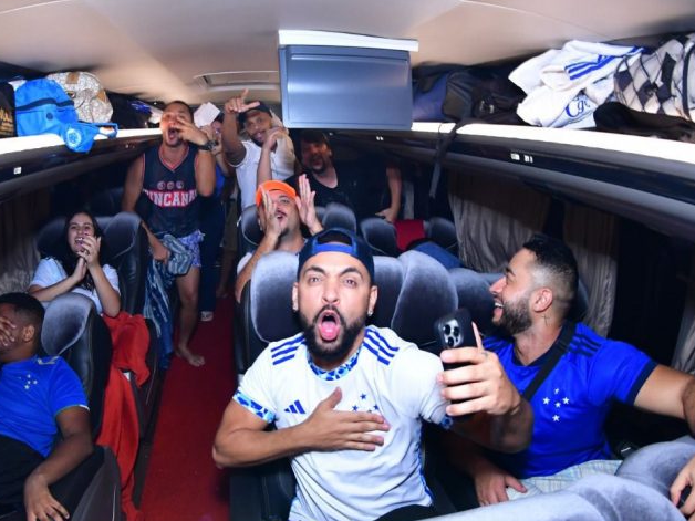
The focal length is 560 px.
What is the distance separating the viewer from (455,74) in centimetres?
334

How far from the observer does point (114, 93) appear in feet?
15.0

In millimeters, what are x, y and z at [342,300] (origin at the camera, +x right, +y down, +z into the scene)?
(-32, 156, 2248)

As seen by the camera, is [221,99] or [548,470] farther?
[221,99]

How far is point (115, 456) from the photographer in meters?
3.01

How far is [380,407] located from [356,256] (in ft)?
1.98

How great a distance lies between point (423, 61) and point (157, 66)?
1707 mm

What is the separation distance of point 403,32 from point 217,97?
143 inches

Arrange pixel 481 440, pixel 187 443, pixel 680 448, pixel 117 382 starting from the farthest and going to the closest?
pixel 187 443 → pixel 117 382 → pixel 481 440 → pixel 680 448

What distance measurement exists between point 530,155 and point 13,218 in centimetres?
364

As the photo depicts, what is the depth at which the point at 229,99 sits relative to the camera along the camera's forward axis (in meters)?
6.00

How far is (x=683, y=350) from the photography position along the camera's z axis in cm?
286

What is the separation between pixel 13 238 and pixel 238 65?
2.16m

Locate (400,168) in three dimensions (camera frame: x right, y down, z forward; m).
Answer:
(0.54, -1.02, 6.35)

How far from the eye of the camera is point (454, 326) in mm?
1675

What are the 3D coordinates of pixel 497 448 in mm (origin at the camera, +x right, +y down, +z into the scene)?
(520, 673, 2133)

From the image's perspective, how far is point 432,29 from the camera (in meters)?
2.57

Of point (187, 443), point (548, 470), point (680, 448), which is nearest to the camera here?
point (680, 448)

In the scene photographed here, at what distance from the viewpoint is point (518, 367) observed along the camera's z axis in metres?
2.65

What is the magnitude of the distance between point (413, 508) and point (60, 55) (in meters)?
2.67

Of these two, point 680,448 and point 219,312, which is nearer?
point 680,448

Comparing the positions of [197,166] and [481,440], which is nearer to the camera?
[481,440]

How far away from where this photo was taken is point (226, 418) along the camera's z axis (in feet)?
7.12
